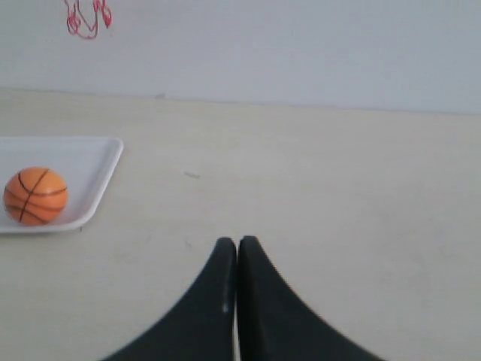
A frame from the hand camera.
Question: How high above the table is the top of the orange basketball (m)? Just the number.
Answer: 0.060

